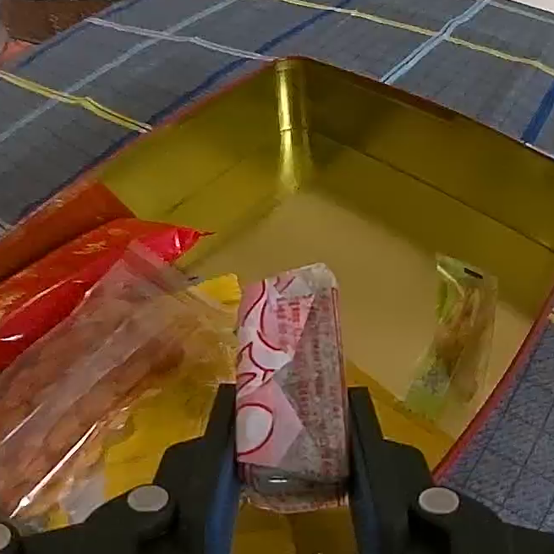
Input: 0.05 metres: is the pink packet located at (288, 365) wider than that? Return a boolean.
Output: false
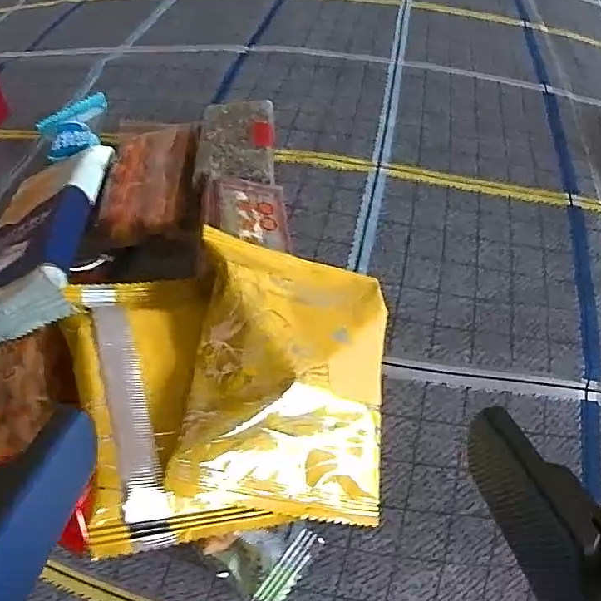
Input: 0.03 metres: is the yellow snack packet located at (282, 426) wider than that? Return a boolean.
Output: true
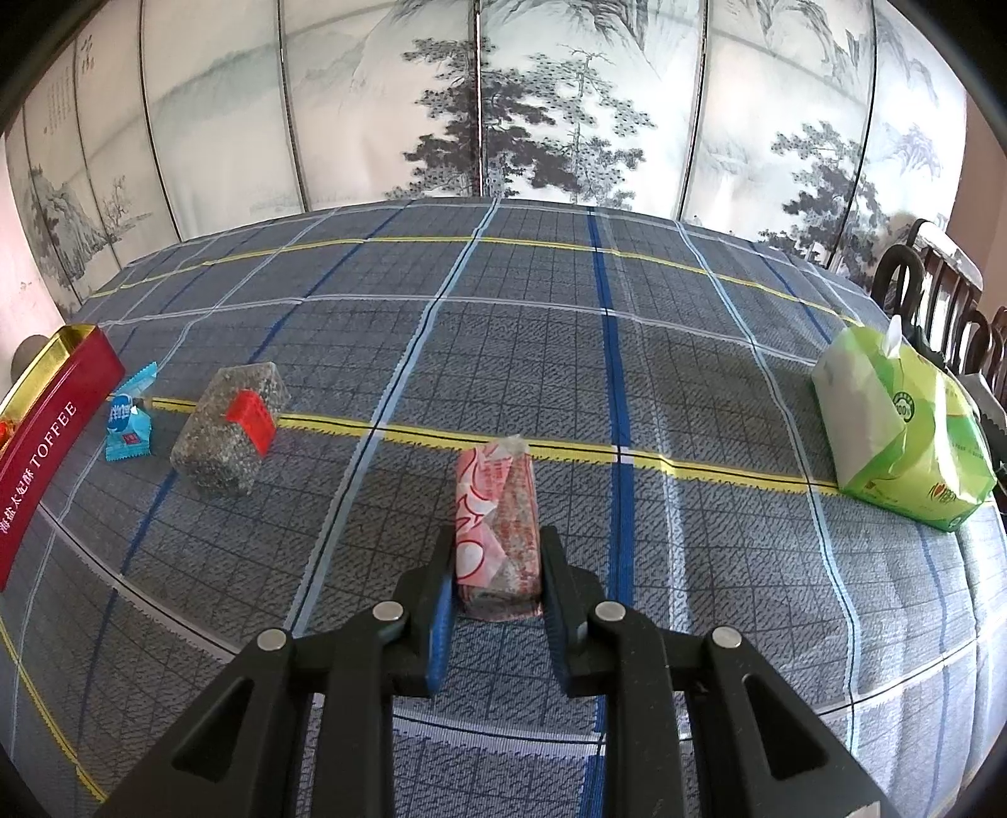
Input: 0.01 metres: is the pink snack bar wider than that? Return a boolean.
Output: true
